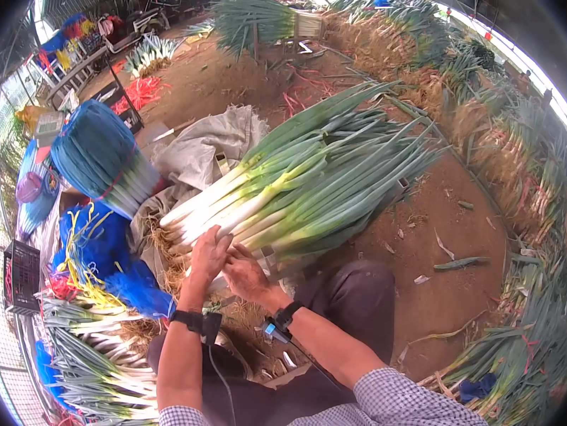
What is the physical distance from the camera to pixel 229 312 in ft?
2.53

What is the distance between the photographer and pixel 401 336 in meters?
0.72

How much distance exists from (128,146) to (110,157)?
9.4 cm

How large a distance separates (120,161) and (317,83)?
137.6cm

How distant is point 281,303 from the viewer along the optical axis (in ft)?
1.38

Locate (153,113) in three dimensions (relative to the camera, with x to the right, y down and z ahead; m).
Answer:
(-0.951, -0.741, 1.271)

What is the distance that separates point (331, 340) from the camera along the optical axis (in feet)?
1.10

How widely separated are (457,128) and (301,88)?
123.9cm

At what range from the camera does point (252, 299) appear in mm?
426

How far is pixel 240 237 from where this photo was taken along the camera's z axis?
537 millimetres

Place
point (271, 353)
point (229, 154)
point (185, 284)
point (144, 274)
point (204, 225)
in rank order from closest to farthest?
1. point (185, 284)
2. point (204, 225)
3. point (271, 353)
4. point (144, 274)
5. point (229, 154)

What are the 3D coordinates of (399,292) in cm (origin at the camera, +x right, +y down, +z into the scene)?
(50.5, 34.0, 81.1)

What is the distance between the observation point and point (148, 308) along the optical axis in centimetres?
68.8

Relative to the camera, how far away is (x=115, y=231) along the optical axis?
776 millimetres

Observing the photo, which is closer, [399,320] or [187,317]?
[187,317]

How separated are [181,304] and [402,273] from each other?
88.2cm

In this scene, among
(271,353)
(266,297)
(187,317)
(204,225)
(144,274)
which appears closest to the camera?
(187,317)

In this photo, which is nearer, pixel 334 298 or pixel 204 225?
pixel 334 298

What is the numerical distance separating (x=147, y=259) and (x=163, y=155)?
1.671ft

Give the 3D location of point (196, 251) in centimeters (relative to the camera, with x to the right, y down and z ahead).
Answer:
(-18.3, 8.0, 42.6)

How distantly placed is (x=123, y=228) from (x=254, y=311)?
0.70m

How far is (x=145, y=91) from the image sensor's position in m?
1.36

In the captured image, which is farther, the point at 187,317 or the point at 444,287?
the point at 444,287
